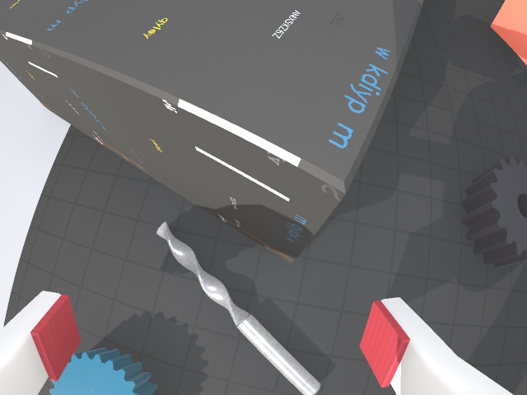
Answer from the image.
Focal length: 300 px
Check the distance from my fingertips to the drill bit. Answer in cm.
1.6 cm.
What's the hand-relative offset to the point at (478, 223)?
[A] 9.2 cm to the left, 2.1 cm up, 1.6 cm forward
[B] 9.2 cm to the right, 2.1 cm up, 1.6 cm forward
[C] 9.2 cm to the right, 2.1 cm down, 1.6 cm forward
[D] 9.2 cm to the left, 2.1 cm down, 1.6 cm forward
B
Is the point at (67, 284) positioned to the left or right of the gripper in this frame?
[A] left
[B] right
A
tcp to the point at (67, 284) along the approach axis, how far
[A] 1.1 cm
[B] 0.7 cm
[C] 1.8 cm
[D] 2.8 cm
D
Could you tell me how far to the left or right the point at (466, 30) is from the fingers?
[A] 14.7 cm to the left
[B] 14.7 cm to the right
B
